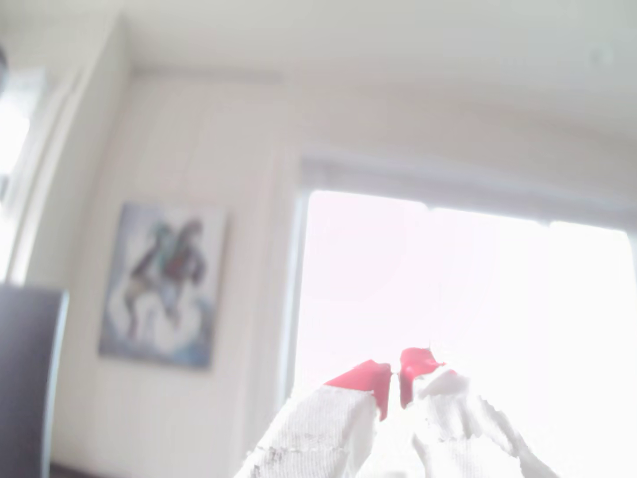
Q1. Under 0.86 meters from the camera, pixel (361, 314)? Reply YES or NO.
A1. NO

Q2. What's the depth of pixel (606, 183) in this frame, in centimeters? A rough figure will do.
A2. 159 centimeters

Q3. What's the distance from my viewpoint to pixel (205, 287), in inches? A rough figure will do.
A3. 52 inches

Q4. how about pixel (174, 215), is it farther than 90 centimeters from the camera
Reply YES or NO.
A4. YES

